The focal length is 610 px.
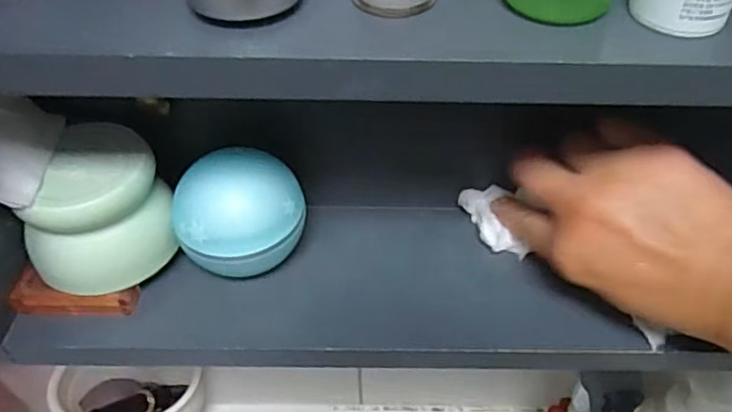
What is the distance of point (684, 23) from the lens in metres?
0.214

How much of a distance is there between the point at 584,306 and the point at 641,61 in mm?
150

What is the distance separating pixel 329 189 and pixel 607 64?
19.6cm

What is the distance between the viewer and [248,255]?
31.4 centimetres

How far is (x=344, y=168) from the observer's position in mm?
383

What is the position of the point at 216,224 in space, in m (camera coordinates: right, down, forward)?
(-0.073, 0.009, 0.308)

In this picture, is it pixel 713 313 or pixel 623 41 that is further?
pixel 713 313

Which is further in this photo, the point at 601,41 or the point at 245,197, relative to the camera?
the point at 245,197

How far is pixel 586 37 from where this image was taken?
8.97 inches

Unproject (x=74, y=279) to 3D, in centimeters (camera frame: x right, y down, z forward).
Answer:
(-14.7, 3.7, 32.4)

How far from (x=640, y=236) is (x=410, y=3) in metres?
0.143

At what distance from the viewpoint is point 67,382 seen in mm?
549

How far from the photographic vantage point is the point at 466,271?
1.128 ft

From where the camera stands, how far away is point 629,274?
0.887ft

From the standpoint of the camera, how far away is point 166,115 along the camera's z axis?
13.20 inches

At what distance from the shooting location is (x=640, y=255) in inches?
10.49

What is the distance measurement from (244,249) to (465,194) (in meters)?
0.135

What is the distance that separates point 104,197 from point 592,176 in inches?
9.11

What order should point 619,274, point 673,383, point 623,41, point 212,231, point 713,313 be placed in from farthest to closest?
point 673,383, point 212,231, point 619,274, point 713,313, point 623,41

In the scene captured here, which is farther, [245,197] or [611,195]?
[245,197]

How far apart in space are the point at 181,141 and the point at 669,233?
0.251m

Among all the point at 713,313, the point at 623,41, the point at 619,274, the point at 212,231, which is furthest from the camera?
the point at 212,231

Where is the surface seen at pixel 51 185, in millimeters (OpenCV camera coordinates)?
(-150, -10, 303)
